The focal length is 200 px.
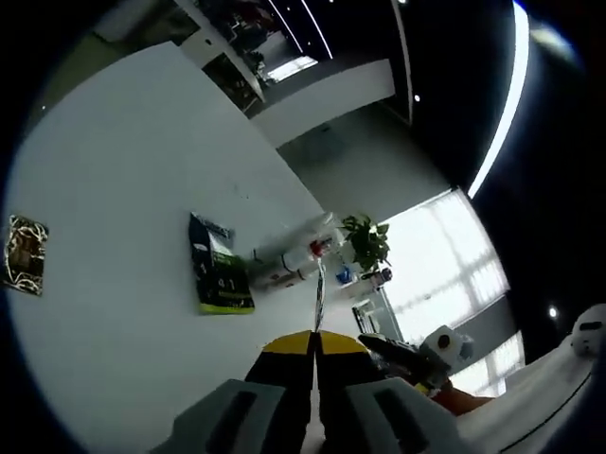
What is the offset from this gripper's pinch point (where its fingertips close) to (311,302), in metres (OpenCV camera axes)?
(0.003, 0.132, 0.439)

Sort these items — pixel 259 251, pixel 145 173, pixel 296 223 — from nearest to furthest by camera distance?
pixel 145 173, pixel 259 251, pixel 296 223

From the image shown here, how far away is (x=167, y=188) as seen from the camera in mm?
234

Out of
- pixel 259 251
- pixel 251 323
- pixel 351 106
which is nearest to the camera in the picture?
pixel 251 323

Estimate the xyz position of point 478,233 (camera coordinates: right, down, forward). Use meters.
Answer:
(2.270, -0.087, 2.026)

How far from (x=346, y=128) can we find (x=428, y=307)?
10.154 feet

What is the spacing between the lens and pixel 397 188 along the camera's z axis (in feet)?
8.46

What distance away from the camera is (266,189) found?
63.0 centimetres

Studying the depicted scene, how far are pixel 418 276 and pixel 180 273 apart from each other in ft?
8.36

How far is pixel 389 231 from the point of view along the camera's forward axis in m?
2.49

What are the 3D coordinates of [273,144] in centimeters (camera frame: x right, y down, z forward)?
(-56.4, -138.7, 264.4)

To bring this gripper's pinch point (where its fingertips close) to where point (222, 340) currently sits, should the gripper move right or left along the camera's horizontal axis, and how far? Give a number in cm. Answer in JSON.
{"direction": "left", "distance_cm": 11.5}

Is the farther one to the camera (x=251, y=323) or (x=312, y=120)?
(x=312, y=120)

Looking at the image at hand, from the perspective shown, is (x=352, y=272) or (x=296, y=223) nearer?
(x=296, y=223)

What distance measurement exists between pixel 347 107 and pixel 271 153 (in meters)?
2.16

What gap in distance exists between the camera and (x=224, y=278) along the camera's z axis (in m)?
0.28

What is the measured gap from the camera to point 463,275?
6.562 ft

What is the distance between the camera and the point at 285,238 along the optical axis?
316mm

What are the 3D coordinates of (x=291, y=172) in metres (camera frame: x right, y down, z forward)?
(-0.124, -0.399, 1.146)

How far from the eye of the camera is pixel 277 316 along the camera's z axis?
14.49 inches

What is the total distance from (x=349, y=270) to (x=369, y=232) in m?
0.30

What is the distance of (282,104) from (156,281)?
262.9 cm

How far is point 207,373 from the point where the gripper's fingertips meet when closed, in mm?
163

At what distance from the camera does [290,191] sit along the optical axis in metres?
0.91

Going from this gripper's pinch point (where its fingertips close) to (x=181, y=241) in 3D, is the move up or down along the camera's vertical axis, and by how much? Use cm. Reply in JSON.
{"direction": "up", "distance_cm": 4.8}

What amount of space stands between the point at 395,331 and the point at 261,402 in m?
2.52
